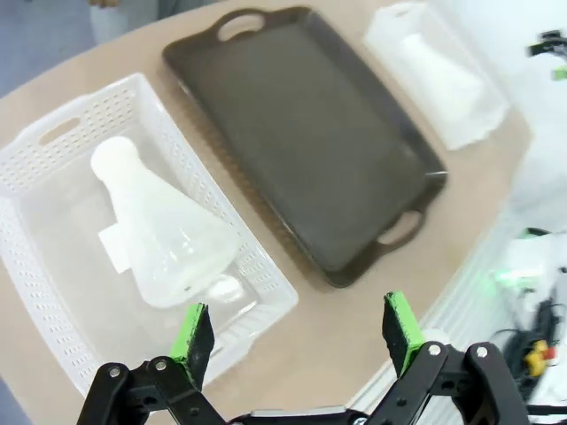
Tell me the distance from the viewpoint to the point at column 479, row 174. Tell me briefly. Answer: It's roughly 55.8 centimeters from the lens.
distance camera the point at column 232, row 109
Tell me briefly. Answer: About 40.2 centimeters.
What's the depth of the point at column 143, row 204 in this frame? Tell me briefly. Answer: About 26.8 centimeters from the camera.
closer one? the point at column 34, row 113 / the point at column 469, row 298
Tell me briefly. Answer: Should be the point at column 34, row 113.
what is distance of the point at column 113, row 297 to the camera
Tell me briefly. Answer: Depth: 29.9 centimeters.
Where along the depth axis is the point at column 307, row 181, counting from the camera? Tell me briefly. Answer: 41.2 centimeters, roughly.
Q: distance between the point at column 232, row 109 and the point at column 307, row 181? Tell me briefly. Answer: roughly 13.8 centimeters
